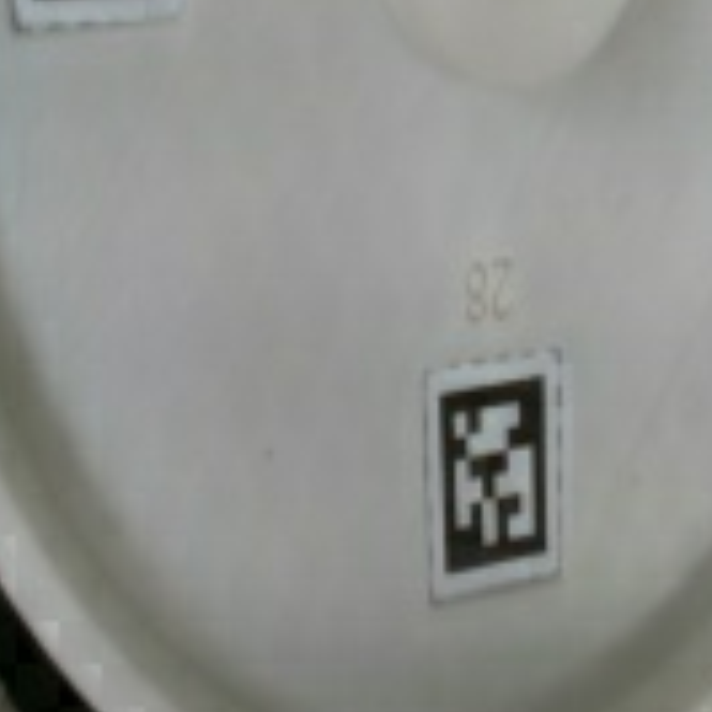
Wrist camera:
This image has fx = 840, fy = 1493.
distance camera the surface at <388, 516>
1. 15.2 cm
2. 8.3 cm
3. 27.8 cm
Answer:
1
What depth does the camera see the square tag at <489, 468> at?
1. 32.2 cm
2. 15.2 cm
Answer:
2
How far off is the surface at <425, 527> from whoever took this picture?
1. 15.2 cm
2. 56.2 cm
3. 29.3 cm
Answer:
1
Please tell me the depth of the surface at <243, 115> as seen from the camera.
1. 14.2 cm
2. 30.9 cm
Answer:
1
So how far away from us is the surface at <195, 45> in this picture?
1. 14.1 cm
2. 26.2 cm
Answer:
1
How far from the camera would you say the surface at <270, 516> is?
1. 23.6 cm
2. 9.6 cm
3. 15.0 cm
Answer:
3
